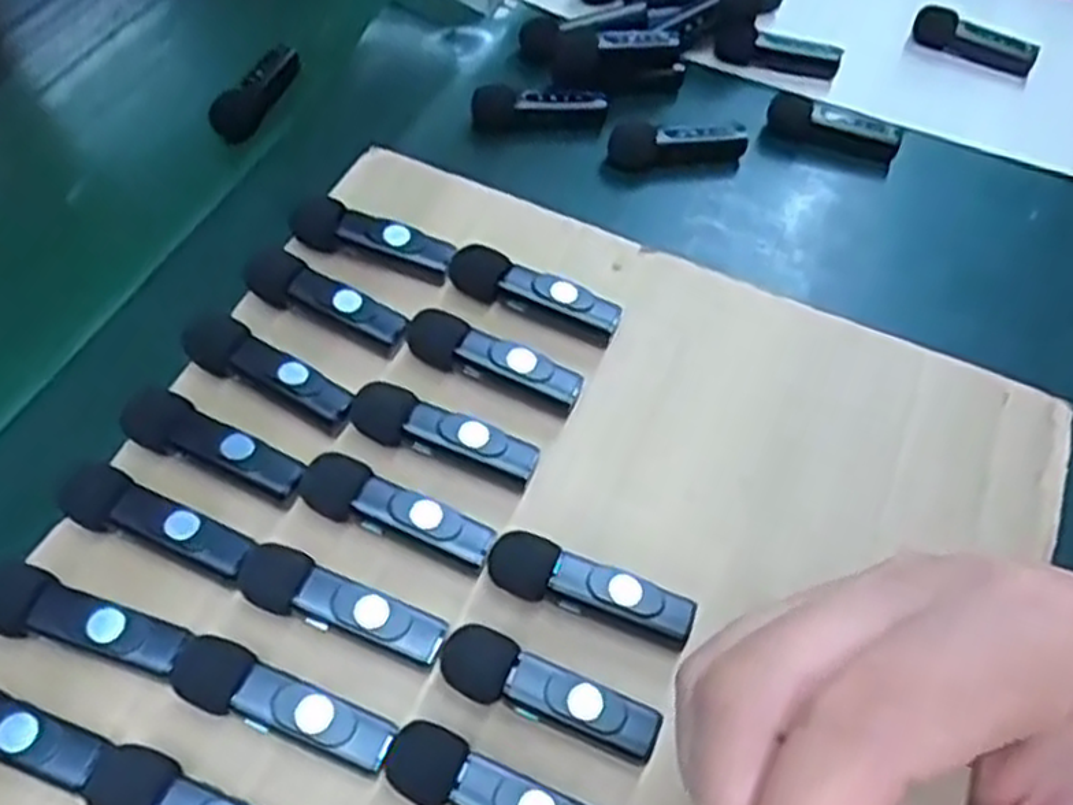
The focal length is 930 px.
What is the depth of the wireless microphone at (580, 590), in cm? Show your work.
Edge pixels: (489, 549), (691, 630)
Real size parallel to the image plane ≈ 6.7 cm
Apparent size = √((691 - 489)² + (630 - 549)²) = 218 px
Distance from the camera = focal length × real size / apparent size = 930 × 6.7 / 218 = 28.6 cm
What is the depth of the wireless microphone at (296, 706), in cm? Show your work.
Edge pixels: (175, 657), (391, 744)
Real size parallel to the image plane ≈ 6.5 cm
Apparent size = √((391 - 175)² + (744 - 657)²) = 233 px
Distance from the camera = focal length × real size / apparent size = 930 × 6.5 / 233 = 25.9 cm
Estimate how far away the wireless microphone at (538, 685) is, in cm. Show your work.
Edge pixels: (443, 645), (652, 749)
Real size parallel to the image plane ≈ 6.8 cm
Apparent size = √((652 - 443)² + (749 - 645)²) = 233 px
Distance from the camera = focal length × real size / apparent size = 930 × 6.8 / 233 = 27.1 cm
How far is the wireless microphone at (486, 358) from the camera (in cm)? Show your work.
Edge pixels: (407, 326), (578, 398)
Real size parallel to the image plane ≈ 6.5 cm
Apparent size = √((578 - 407)² + (398 - 326)²) = 186 px
Distance from the camera = focal length × real size / apparent size = 930 × 6.5 / 186 = 32.5 cm
